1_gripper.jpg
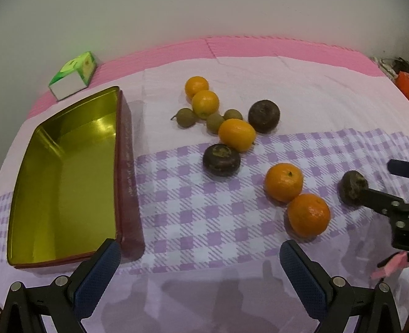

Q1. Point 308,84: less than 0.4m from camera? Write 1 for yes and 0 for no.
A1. 1

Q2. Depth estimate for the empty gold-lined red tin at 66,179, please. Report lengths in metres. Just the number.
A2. 0.214

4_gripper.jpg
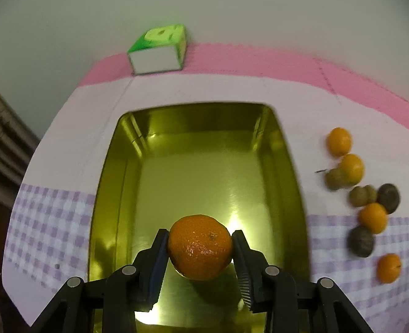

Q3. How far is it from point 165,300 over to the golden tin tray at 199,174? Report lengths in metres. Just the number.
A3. 0.137

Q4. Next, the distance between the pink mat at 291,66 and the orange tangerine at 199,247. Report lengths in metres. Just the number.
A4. 0.400

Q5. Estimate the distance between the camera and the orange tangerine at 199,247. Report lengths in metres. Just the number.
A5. 0.093

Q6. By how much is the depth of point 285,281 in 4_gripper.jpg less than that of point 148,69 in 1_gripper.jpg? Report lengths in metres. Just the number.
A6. 0.297

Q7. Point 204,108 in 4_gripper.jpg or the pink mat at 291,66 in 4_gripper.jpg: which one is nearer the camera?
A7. point 204,108 in 4_gripper.jpg

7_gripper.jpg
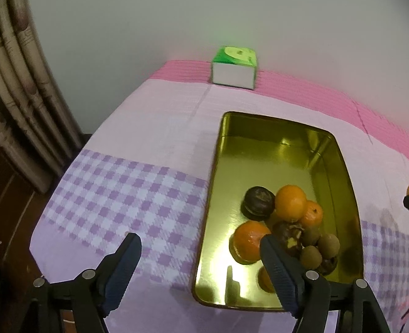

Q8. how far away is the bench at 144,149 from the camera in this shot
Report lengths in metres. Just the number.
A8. 0.276

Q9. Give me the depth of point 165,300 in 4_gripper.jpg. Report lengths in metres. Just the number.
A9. 0.140

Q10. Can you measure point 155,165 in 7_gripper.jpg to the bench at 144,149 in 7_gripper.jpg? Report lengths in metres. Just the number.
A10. 0.039

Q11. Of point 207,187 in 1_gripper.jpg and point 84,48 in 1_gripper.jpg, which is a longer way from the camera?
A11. point 84,48 in 1_gripper.jpg

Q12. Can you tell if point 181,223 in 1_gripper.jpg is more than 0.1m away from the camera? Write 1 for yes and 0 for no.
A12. 1

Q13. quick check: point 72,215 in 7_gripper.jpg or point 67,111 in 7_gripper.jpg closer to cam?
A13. point 72,215 in 7_gripper.jpg

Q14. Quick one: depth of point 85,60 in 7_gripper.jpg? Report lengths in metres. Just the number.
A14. 0.553

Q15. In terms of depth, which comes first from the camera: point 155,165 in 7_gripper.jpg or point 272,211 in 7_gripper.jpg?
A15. point 272,211 in 7_gripper.jpg

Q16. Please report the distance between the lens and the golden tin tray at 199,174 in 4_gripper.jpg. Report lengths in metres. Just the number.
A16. 0.208

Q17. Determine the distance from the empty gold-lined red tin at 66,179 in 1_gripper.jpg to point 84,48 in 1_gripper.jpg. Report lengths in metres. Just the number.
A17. 0.415

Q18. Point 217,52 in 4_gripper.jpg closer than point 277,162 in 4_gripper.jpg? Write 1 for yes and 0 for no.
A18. 0

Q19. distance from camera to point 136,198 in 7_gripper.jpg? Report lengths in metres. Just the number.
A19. 0.225

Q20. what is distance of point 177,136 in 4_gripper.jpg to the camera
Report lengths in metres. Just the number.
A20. 0.236

